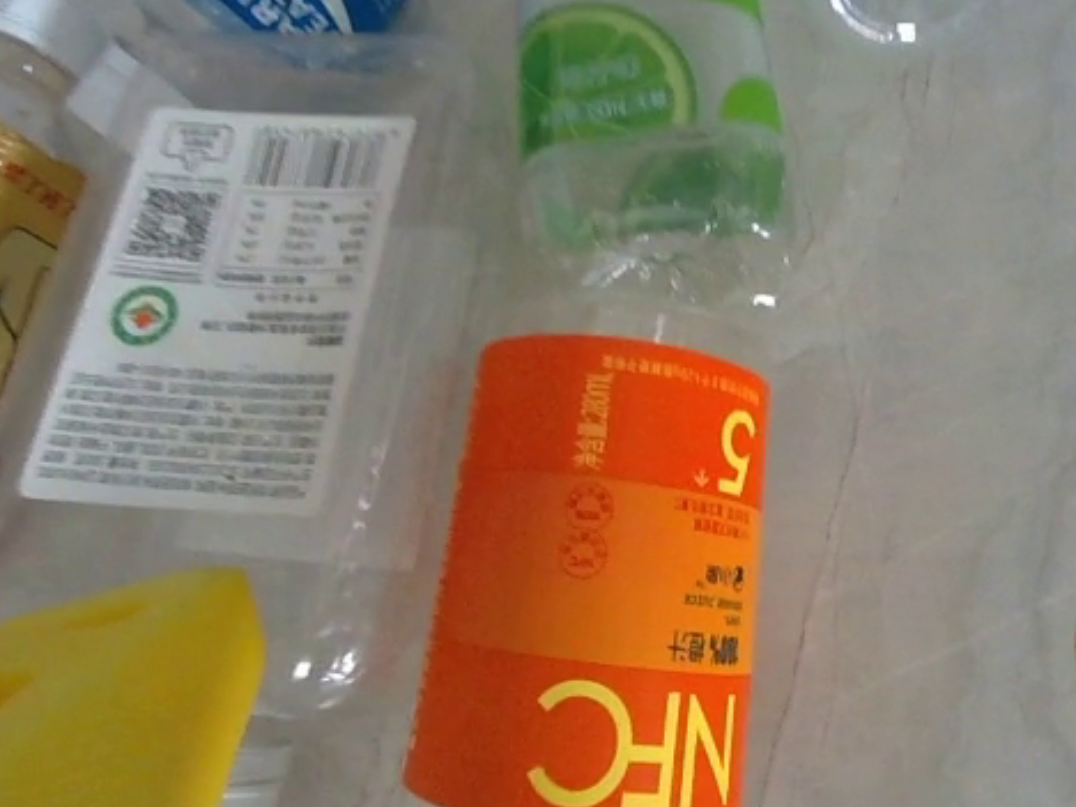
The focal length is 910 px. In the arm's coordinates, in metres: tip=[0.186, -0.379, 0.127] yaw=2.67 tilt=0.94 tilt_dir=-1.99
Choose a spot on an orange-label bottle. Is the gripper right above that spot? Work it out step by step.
Orange-label bottle: pixel (605, 594)
Going straight down, the gripper lands at: (694, 660)
Error right in the picture ≈ -0.013 m
Error up in the picture ≈ 0.010 m
Picture right, in the arm's axes = (cos(yaw), sin(yaw)) = (cos(2.67), sin(2.67)) = (-0.891, 0.454)
Picture up, in the arm's axes = (-sin(yaw), cos(yaw)) = (-0.454, -0.891)
Move = error right × picture right + error up × picture up = -0.013 × (-0.891, 0.454) + 0.010 × (-0.454, -0.891) = (0.007, -0.015) m
New position = tip + move = (0.186, -0.379) + (0.007, -0.015) = (0.193, -0.394) m
Length of the move = √(0.007² + (-0.015)²) = 0.017 m
Lined up (within 0.02 m)? 0.017 < 0.02, so yes
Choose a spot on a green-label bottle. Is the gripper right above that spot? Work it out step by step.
Green-label bottle: pixel (640, 88)
Going straight down, the gripper lands at: (694, 660)
Error right in the picture ≈ -0.008 m
Error up in the picture ≈ 0.108 m
Picture right, in the arm's axes = (cos(yaw), sin(yaw)) = (cos(2.67), sin(2.67)) = (-0.891, 0.454)
Picture up, in the arm's axes = (-sin(yaw), cos(yaw)) = (-0.454, -0.891)
Move = error right × picture right + error up × picture up = -0.008 × (-0.891, 0.454) + 0.108 × (-0.454, -0.891) = (-0.042, -0.100) m
New position = tip + move = (0.186, -0.379) + (-0.042, -0.100) = (0.144, -0.479) m
Length of the move = √((-0.042)² + (-0.100)²) = 0.108 m
Lined up (within 0.02 m)? 0.108 ≥ 0.02, so no
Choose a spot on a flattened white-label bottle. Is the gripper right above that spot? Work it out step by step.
Flattened white-label bottle: pixel (226, 306)
Going straight down, the gripper lands at: (694, 660)
Error right in the picture ≈ -0.091 m
Error up in the picture ≈ 0.066 m
Picture right, in the arm's axes = (cos(yaw), sin(yaw)) = (cos(2.67), sin(2.67)) = (-0.891, 0.454)
Picture up, in the arm's axes = (-sin(yaw), cos(yaw)) = (-0.454, -0.891)
Move = error right × picture right + error up × picture up = -0.091 × (-0.891, 0.454) + 0.066 × (-0.454, -0.891) = (0.051, -0.100) m
New position = tip + move = (0.186, -0.379) + (0.051, -0.100) = (0.237, -0.479) m
Length of the move = √(0.051² + (-0.100)²) = 0.112 m
Lined up (within 0.02 m)? 0.112 ≥ 0.02, so no
